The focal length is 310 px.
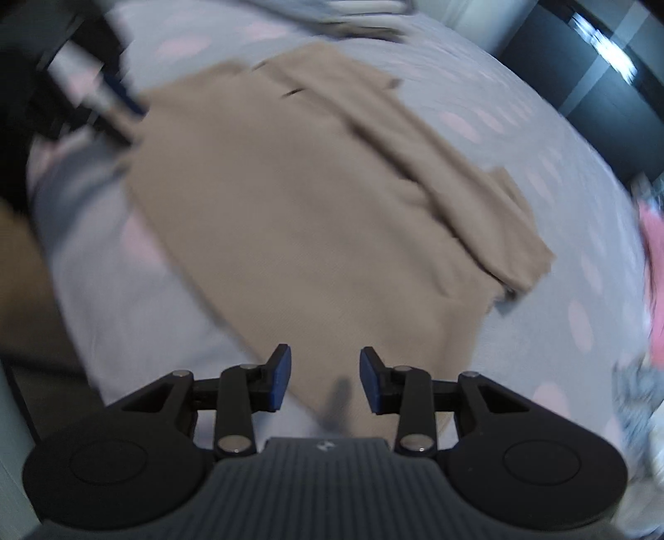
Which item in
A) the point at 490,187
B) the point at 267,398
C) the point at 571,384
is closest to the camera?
the point at 267,398

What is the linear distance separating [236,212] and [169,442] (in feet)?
0.559

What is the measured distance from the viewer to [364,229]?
22.4 centimetres

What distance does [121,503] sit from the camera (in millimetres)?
33

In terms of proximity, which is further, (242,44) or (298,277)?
(242,44)

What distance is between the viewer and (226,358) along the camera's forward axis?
0.158 meters

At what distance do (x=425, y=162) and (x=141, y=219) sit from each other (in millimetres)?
262

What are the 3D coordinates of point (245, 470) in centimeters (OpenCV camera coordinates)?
(-1.5, 3.5, 4.7)

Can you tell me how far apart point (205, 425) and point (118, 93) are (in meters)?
0.221

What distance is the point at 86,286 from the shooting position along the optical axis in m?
0.149

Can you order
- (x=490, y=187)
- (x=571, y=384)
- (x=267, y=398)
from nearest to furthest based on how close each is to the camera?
(x=267, y=398) → (x=571, y=384) → (x=490, y=187)

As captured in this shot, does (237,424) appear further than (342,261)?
No

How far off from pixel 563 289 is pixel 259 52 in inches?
18.54

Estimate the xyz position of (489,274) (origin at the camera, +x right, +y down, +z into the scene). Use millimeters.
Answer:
(143, -3, 246)

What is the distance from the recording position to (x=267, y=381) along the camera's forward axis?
0.290ft

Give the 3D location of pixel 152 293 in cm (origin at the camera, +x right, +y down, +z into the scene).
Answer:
(-10.0, 0.9, 16.1)

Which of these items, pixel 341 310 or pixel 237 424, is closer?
pixel 237 424

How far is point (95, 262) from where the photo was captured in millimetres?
156

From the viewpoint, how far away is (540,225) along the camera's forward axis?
0.326 m

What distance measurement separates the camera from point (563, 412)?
204mm

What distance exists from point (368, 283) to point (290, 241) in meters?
0.058

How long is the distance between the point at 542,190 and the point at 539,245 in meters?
0.172

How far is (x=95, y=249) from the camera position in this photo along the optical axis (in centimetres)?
16.0
